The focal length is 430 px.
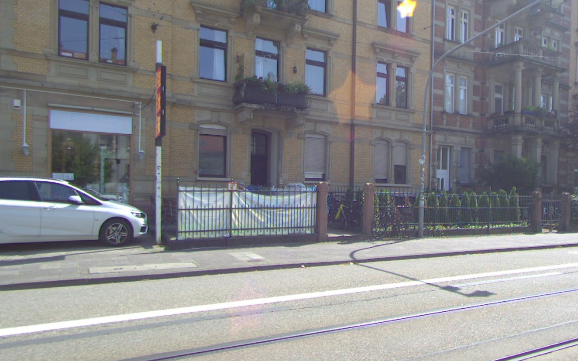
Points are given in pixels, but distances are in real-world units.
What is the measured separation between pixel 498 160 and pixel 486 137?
4.36m

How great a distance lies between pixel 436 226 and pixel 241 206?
6944 mm

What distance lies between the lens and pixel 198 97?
660 inches

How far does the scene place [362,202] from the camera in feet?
42.2

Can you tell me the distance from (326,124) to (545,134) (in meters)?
13.5

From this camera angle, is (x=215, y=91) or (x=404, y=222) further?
(x=215, y=91)

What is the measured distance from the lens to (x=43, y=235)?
9.91 meters

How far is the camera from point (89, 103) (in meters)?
15.0

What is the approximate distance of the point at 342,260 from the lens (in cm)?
933

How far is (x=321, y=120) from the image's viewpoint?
19242mm

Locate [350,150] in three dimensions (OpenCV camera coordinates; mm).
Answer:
(2865, -1355, 19798)

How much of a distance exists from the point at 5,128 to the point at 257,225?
8.68 meters

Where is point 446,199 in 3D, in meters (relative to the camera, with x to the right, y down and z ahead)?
(5.81, 0.69, 15.40)

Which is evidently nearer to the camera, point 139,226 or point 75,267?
point 75,267

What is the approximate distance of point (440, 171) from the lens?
23.0 m

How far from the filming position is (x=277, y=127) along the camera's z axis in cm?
1830

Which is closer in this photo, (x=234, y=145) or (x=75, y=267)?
(x=75, y=267)

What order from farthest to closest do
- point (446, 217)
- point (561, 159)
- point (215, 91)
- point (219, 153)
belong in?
point (561, 159), point (219, 153), point (215, 91), point (446, 217)

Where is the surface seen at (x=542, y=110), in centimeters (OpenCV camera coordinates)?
(1647, -435, 2697)

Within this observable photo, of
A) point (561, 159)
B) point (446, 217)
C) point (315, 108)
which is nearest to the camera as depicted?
point (446, 217)

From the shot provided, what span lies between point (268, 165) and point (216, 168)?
2.85 metres

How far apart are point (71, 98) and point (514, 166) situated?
61.4ft

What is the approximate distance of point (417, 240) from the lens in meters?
12.3
